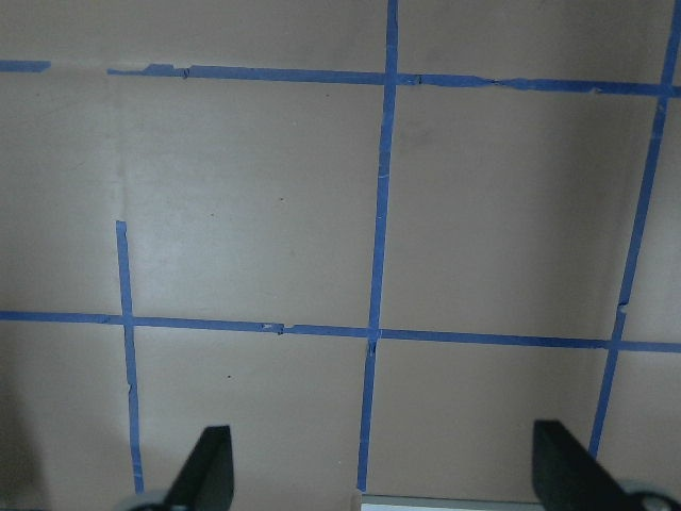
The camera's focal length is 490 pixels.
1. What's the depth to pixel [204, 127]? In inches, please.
17.5 in
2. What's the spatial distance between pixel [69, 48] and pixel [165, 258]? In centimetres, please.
20.2 cm
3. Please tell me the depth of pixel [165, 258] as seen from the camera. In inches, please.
18.8 in
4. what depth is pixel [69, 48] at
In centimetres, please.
43.1 cm
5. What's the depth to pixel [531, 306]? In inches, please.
18.9 in
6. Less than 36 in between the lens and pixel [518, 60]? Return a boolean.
true
